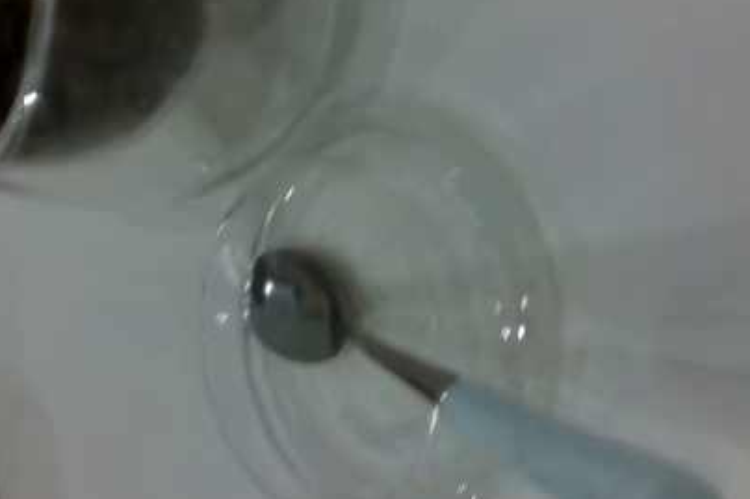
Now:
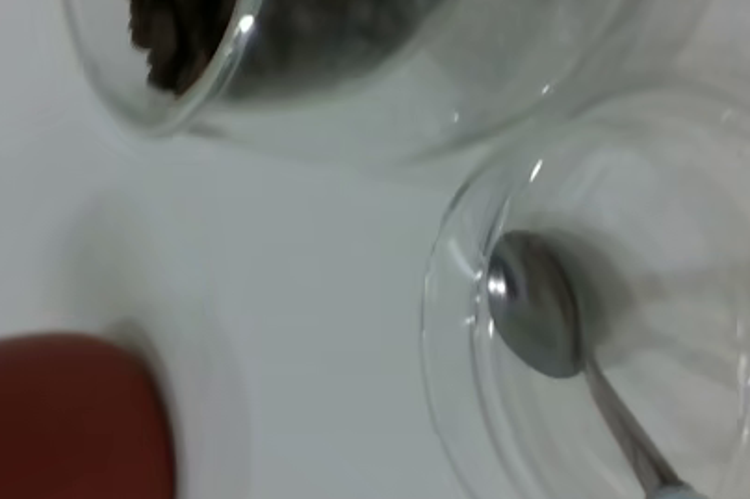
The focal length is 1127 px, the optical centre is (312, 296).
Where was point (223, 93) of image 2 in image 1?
[14, 152]
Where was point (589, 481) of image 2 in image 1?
[349, 453]
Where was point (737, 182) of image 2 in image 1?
[427, 196]
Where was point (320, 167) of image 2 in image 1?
[105, 228]
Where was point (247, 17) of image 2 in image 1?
[30, 93]
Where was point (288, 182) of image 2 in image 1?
[78, 245]
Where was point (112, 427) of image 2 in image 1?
out of view
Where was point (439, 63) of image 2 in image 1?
[197, 129]
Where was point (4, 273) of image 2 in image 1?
out of view
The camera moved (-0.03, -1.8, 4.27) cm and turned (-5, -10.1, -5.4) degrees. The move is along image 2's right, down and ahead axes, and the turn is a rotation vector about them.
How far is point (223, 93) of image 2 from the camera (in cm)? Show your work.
Match in image 1: (14, 152)
Lens distortion: small
Corrected for the turn = (14, 152) rotated by (5, 10.1, 5.4) degrees = (235, 38)
Shift in y = 38 - 93 = -55 px
Pixels from centre = 38 - 296 = -258 px
Depth = (focal length * move down - pixels from centre * move ahead) / shift = (1127 * (-1.8) - (-258) * 4.27) / (-55) = (-2028.6 - (-1101.66)) / (-55) = -926.94 / (-55) = 16.9 cm
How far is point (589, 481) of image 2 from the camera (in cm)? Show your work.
Match in image 1: (349, 453)
Lens distortion: small
Corrected for the turn = (349, 453) rotated by (5, 10.1, 5.4) degrees = (539, 368)
Shift in y = 368 - 481 = -113 px
Pixels from centre = 368 - 296 = 72 px
Depth = (focal length * move down - pixels from centre * move ahead) / shift = (1127 * (-1.8) - 72 * 4.27) / (-113) = (-2028.6 - 307.44) / (-113) = -2336.04 / (-113) = 20.7 cm
